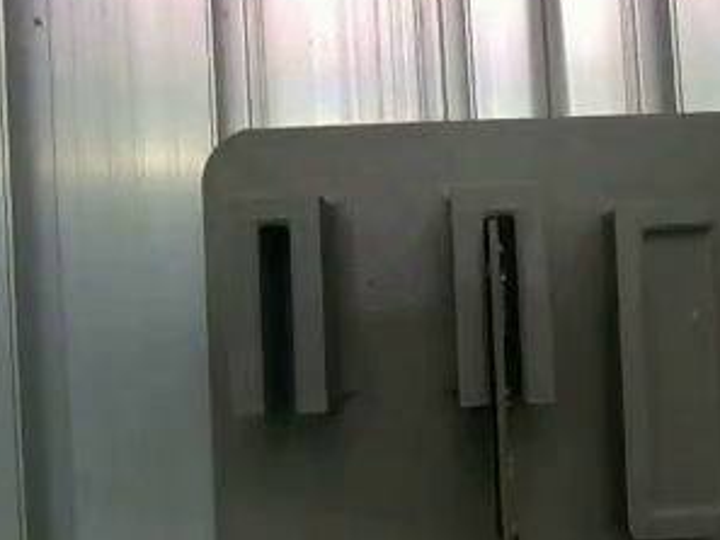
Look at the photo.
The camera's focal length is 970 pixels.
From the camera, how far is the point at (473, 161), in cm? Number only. 17.4
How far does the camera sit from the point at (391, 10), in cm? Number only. 18.5
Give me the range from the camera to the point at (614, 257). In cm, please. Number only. 16.7
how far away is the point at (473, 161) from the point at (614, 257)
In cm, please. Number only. 3.1
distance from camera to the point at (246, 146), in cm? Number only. 18.0
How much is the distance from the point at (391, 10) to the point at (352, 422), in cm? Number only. 7.9
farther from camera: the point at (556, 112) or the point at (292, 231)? point at (556, 112)
